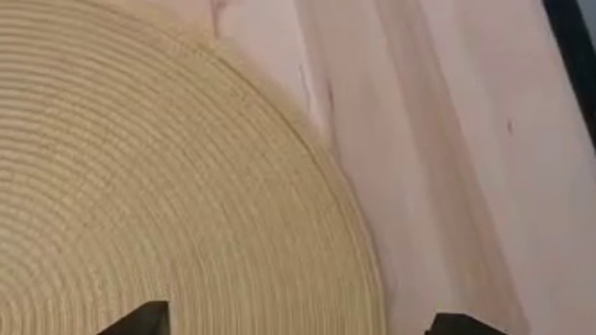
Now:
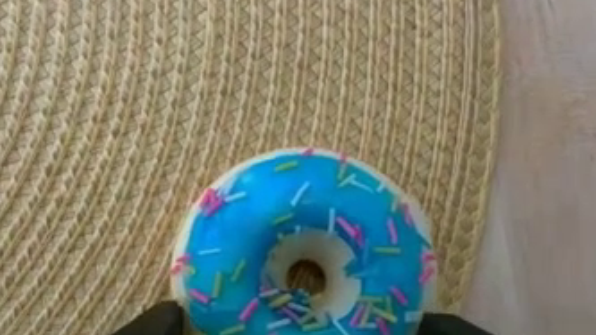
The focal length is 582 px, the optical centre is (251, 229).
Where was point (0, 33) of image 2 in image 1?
out of view
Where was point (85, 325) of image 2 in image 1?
out of view
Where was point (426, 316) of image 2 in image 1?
on the gripper
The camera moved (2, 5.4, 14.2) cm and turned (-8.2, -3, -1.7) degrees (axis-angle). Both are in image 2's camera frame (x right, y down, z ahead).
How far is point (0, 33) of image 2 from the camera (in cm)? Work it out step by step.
Same point in image 1: out of view, so can't triangulate
Depth ≈ 12.3 cm
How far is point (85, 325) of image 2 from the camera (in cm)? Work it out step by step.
Same point in image 1: out of view, so can't triangulate
Depth ≈ 11.5 cm
